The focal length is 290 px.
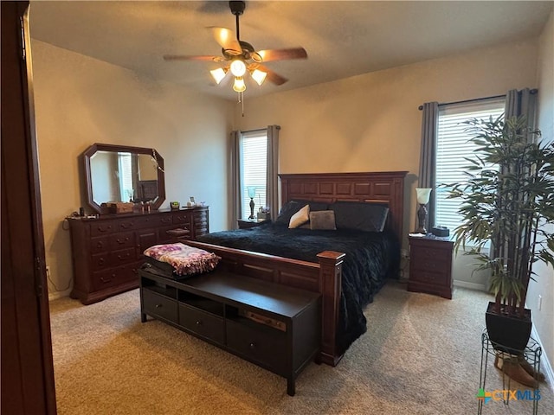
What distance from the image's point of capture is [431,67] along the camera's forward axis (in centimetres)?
379

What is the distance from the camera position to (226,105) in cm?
563

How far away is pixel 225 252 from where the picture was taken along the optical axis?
9.25ft

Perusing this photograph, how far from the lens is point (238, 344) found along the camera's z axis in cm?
214

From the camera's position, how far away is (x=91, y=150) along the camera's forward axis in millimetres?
3674

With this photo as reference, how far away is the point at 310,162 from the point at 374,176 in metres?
1.17

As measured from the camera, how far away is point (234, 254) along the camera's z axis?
276cm

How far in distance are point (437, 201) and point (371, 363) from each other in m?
2.53

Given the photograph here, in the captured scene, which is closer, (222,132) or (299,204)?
(299,204)

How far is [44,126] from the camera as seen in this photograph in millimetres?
3311

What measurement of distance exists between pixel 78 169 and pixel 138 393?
9.57 feet

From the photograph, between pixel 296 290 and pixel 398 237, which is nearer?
pixel 296 290

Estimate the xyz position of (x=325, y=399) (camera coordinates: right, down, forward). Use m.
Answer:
(0.32, 1.26, 1.86)

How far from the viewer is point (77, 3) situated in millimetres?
2543

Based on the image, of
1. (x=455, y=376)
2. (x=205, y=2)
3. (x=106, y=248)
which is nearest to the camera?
(x=455, y=376)

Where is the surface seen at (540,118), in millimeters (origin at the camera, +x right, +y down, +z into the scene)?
(2720, -916, 2941)

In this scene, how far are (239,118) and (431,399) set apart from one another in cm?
525

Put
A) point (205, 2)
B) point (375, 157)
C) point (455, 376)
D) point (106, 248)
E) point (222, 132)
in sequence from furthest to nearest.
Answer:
1. point (222, 132)
2. point (375, 157)
3. point (106, 248)
4. point (205, 2)
5. point (455, 376)

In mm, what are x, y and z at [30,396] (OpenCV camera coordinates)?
(-741, 569, 858)

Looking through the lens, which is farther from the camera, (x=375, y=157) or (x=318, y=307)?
(x=375, y=157)

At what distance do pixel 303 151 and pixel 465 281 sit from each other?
10.0 ft

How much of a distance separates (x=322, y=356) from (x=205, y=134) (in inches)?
168

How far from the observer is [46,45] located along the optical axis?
328 cm
